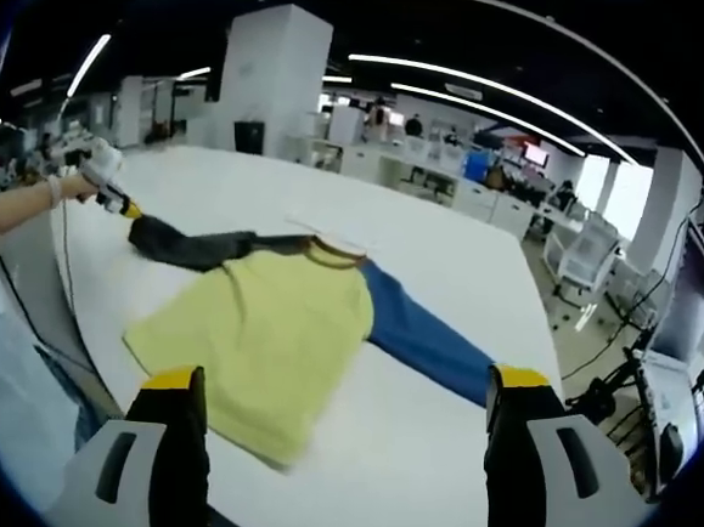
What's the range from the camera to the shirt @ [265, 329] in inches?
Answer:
13.6 inches
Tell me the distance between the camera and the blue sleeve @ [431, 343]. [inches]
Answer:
15.2 inches
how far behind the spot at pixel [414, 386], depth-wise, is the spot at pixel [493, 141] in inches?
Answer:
183.1 inches
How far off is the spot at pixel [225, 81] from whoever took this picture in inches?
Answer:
99.2 inches
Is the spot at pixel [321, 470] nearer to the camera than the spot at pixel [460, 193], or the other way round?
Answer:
the spot at pixel [321, 470]
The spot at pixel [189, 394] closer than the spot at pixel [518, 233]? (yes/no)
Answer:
yes
